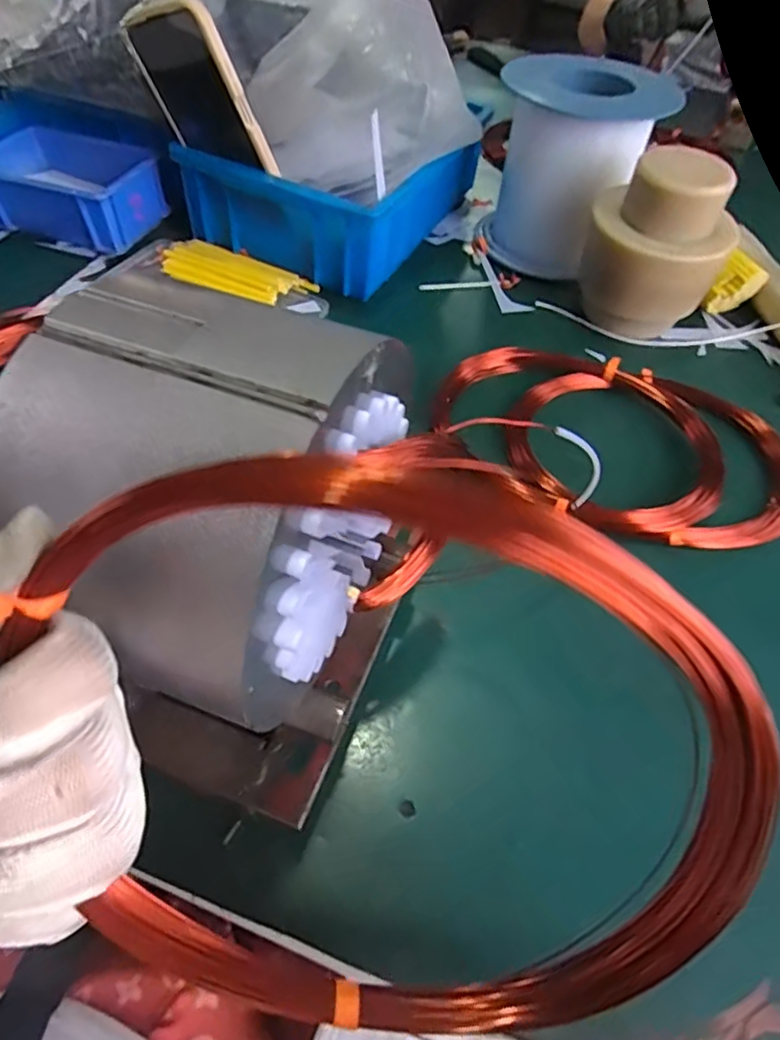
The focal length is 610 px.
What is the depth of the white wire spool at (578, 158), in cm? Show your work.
Endpoints: (568, 54), (568, 281)
Physical span ≈ 20.8 cm
Apparent span = 281 − 54 = 227 px
Depth = focal length × physical span ÷ apparent span = 610 × 20.8 ÷ 227 = 55.9 cm
